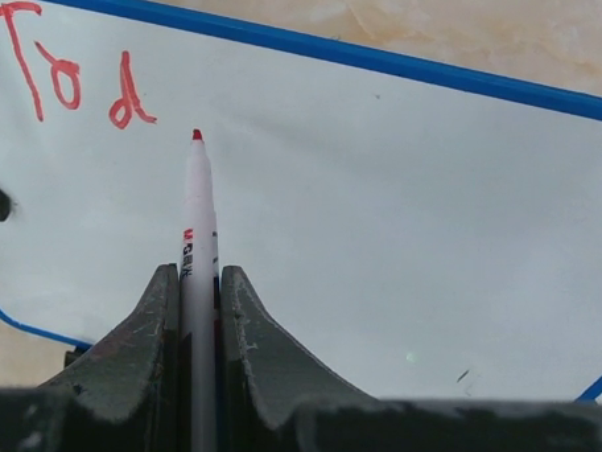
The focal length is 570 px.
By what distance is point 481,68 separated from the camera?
36.0 centimetres

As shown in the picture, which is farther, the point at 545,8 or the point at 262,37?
the point at 545,8

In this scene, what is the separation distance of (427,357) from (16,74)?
210 millimetres

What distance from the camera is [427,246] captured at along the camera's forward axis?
223 millimetres

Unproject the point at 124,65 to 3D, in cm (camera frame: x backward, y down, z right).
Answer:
(-18.7, -5.5, -6.0)

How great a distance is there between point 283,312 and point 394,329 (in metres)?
0.049

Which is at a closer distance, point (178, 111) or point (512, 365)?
point (178, 111)

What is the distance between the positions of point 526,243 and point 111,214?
0.531 feet

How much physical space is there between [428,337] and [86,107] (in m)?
0.172

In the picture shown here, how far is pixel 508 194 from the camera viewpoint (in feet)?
0.658

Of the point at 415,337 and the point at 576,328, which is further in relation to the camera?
the point at 415,337

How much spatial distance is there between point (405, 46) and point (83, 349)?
0.265m

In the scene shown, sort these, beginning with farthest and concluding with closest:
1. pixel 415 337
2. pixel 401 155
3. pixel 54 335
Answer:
pixel 54 335 → pixel 415 337 → pixel 401 155

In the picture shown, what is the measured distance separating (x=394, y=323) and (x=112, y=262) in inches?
5.10

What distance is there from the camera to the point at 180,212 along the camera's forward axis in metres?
0.230

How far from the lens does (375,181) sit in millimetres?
205

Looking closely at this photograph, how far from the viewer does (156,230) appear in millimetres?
240

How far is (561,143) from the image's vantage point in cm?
18.5

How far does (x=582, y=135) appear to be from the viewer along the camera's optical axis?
182mm

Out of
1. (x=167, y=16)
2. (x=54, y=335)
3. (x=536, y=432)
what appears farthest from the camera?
(x=54, y=335)

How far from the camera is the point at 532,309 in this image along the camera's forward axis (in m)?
0.238

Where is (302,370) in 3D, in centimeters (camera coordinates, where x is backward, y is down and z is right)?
(-8.2, 2.0, 0.0)

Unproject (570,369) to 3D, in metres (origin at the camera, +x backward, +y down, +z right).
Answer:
(-0.259, 0.060, 0.112)
